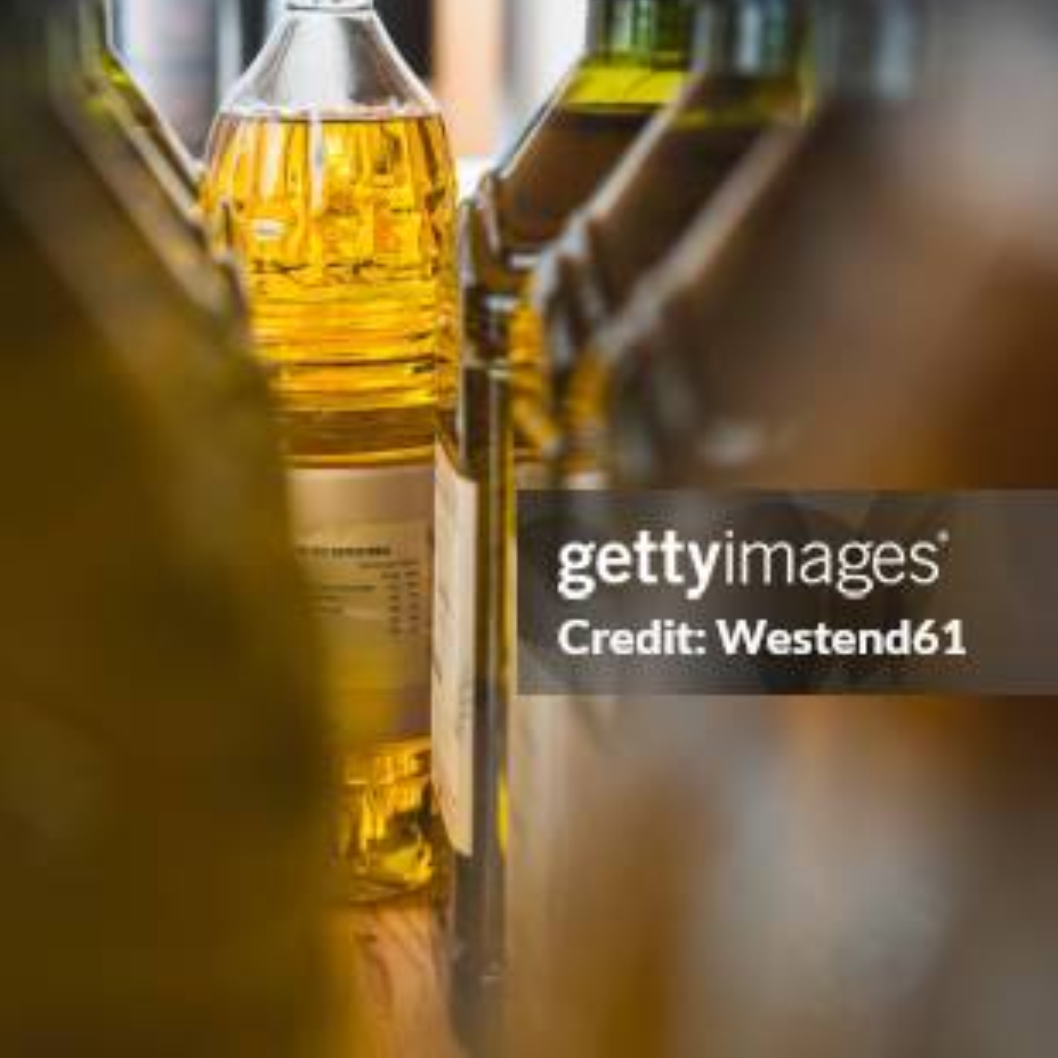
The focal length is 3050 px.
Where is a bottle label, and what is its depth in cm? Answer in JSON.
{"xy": [453, 652], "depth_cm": 70.2}
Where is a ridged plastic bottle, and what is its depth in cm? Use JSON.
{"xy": [354, 357], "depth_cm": 88.5}
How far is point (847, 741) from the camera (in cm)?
60.9
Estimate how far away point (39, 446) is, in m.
0.561
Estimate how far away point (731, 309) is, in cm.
59.8
